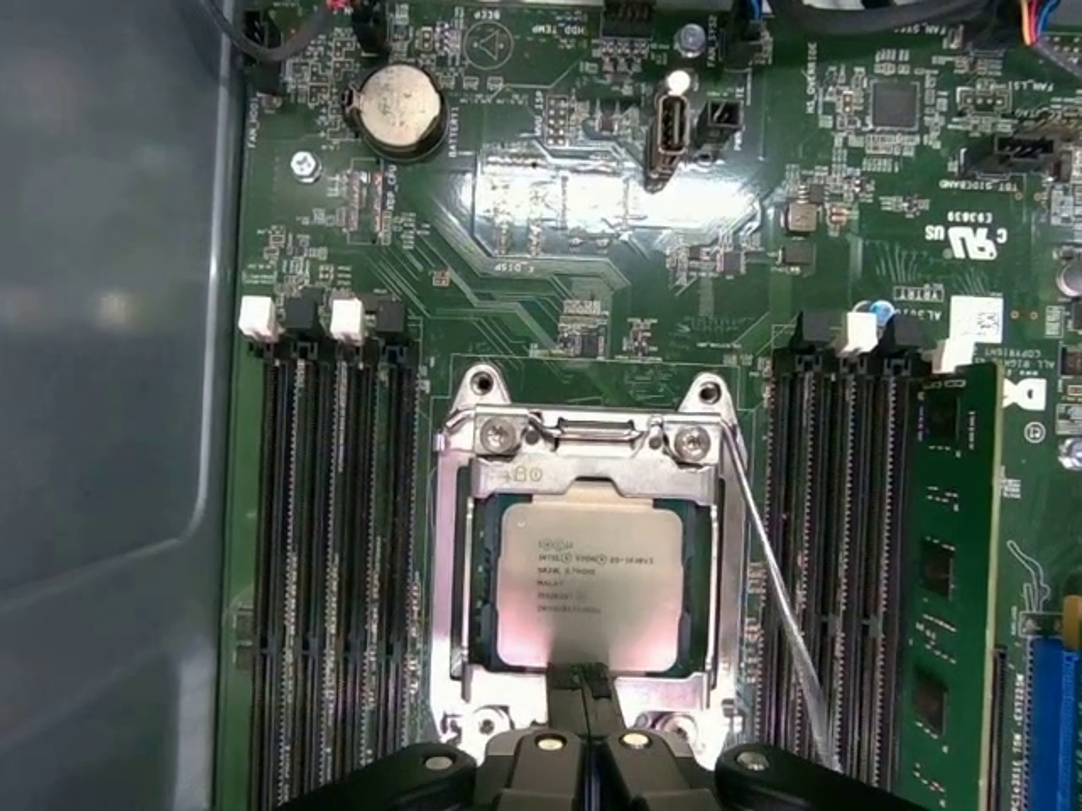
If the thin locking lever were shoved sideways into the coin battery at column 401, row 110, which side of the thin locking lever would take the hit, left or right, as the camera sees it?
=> Left
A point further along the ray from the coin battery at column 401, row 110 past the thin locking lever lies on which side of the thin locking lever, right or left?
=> Right
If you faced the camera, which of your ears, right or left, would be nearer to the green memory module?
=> Left
